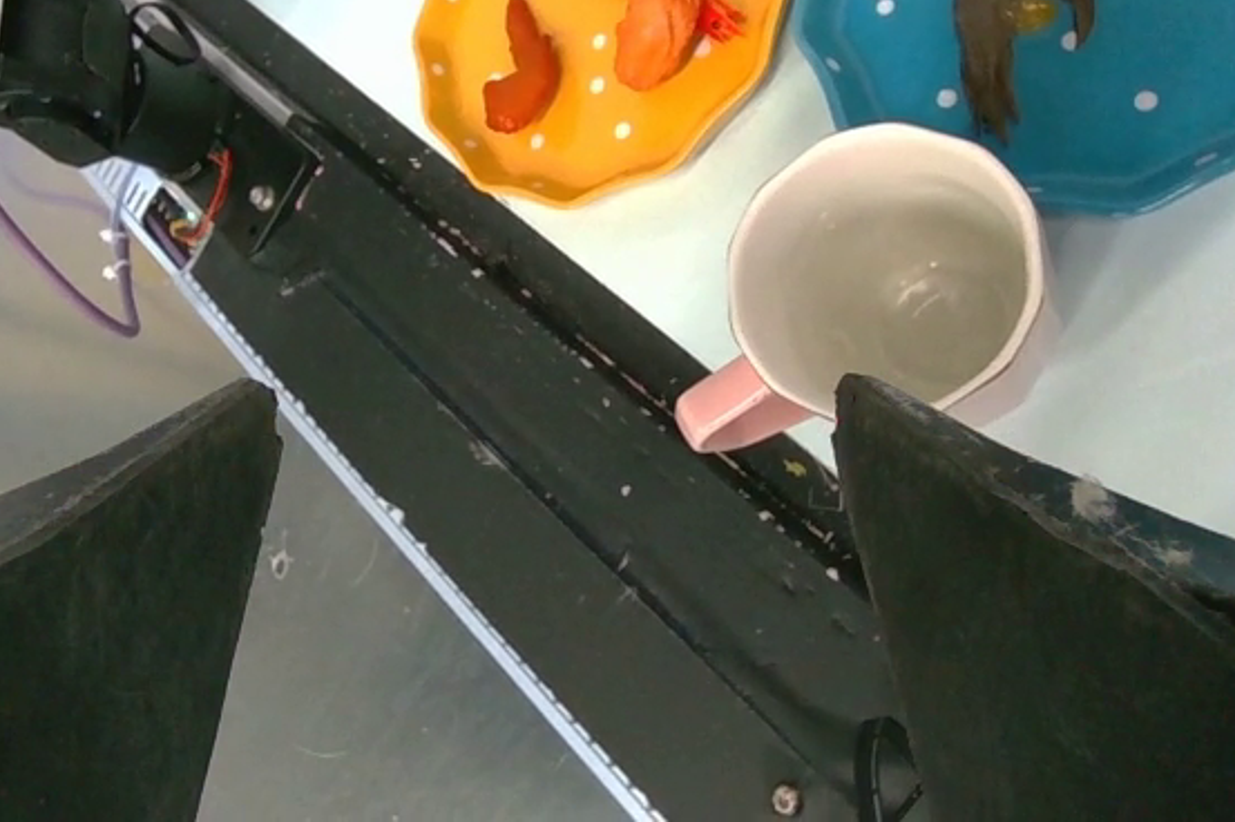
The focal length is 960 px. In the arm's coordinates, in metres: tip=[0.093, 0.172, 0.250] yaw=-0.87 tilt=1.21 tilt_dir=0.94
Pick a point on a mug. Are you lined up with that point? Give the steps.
Mug: at (887, 257)
Where the gripper would land if lowered vertically: (914, 476)
Offset right in the picture ≈ 0.006 m (measured parallel to the ground, though from here the point appears left of the landing spot)
Offset up in the picture ≈ 0.072 m
Picture right, in the arm's axes = (cos(yaw), sin(yaw)) = (cos(-0.87), sin(-0.87)) = (0.645, -0.764)
Picture up, in the arm's axes = (-sin(yaw), cos(yaw)) = (0.764, 0.645)
Move = offset right × picture right + offset up × picture up = 0.006 × (0.645, -0.764) + 0.072 × (0.764, 0.645) = (0.059, 0.042) m
Goal = tip + move = (0.093, 0.172) + (0.059, 0.042) = (0.152, 0.214) m
Distance to move = √(0.059² + 0.042²) = 0.072 m
Lined up (within 0.02 m)? 0.072 ≥ 0.02, so no
